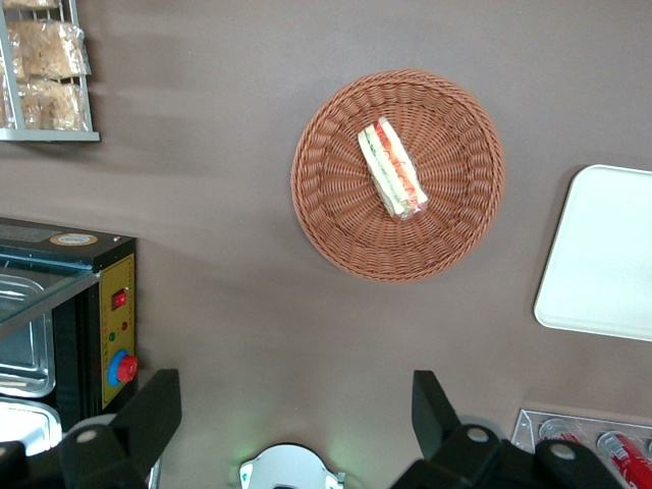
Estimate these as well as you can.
Query: Is the spot at pixel <489, 256> less than 100 centimetres out from the lens?
Result: yes
Query: Estimate the distance between the camera and the basket at pixel <336, 219>. Roughly is fine. Say it as you would aloud.
Result: sixty-one centimetres
Query: Along the viewing direction, how far away is the sandwich at pixel <391, 170>? Roughly is fine. Say it as you would aloud.
Result: fifty-five centimetres
Query: Am I right that the spot at pixel <621, 420> is closer to the camera than the spot at pixel <430, 216>, or not?
Result: no
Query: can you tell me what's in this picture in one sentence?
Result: a gray surface seen from above with a wrapped sandwich in a round wicker basket, a white tray, a small black and yellow oven-like appliance, a rack of bagged food and some red cans, with black gripper parts at the bottom edge.
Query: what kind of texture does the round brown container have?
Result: it has a woven wicker texture that runs in rings around the center.
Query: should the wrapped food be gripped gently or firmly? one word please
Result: gently
